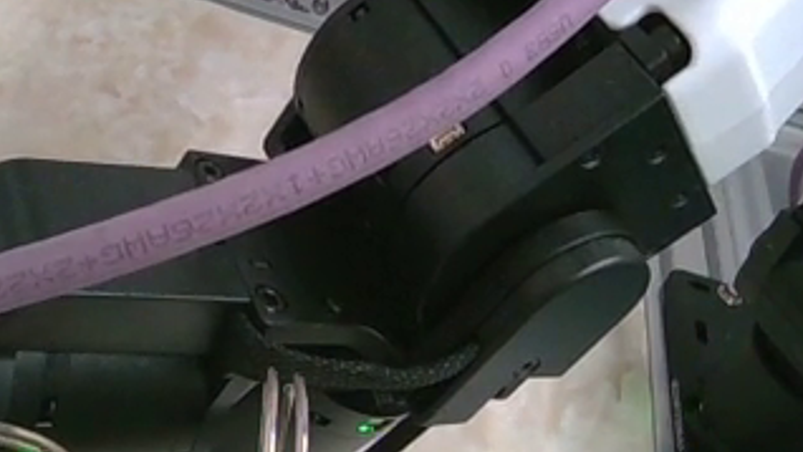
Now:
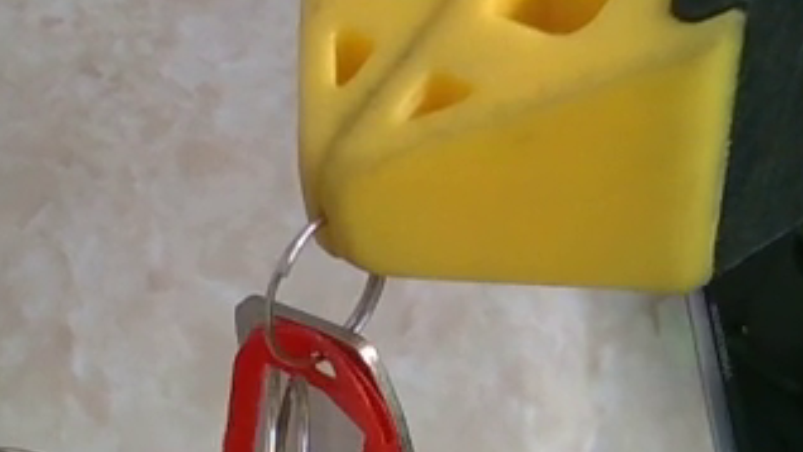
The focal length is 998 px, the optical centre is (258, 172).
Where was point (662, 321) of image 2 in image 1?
[624, 390]
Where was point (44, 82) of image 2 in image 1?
[66, 95]
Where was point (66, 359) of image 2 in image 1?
hidden
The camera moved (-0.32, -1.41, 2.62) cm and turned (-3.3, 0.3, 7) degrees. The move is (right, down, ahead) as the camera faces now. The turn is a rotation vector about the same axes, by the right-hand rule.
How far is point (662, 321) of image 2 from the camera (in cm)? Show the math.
In image 1: (624, 390)
Lens distortion: small
With the camera's turn undone = (624, 390) rotated by (3.3, -0.3, -7) degrees = (635, 285)
Shift in y = 285 − 321 = -36 px
Pixels from centre = 285 − 172 = 113 px
Depth = (focal length × move down − pixels from centre × move ahead) ÷ shift = (998 × (-1.41) − 113 × 2.62) ÷ (-36) = (-1407.18 − 296.06) ÷ (-36) = -1703.24 ÷ (-36) = 47.3 cm
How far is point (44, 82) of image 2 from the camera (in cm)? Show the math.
In image 1: (66, 95)
Lens distortion: small
With the camera's turn undone = (66, 95) rotated by (3.3, -0.3, -7) degrees = (48, 61)
Shift in y = 61 − 82 = -21 px
Pixels from centre = 61 − 172 = -111 px
Depth = (focal length × move down − pixels from centre × move ahead) ÷ shift = (998 × (-1.41) − (-111) × 2.62) ÷ (-21) = (-1407.18 − (-290.82)) ÷ (-21) = -1116.36 ÷ (-21) = 53.2 cm
